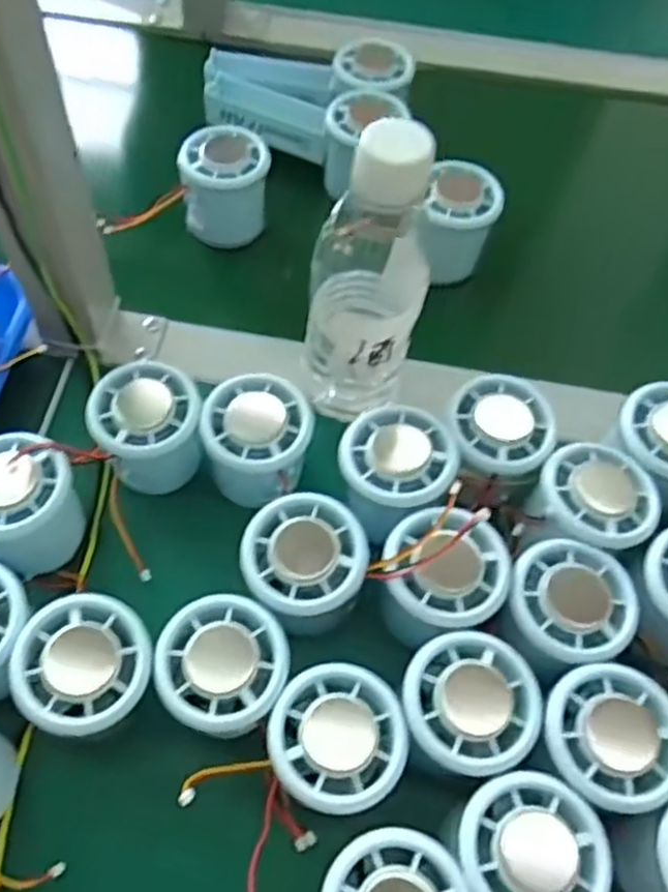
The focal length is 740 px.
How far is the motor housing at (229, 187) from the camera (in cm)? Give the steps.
Edge pixels: (223, 124), (223, 249)
Physical size ≈ 8.5 cm
Size in the image = 249 - 124 = 125 px
Depth = focal length · physical size / size in the image = 740 · 8.5 / 125 = 50.3 cm
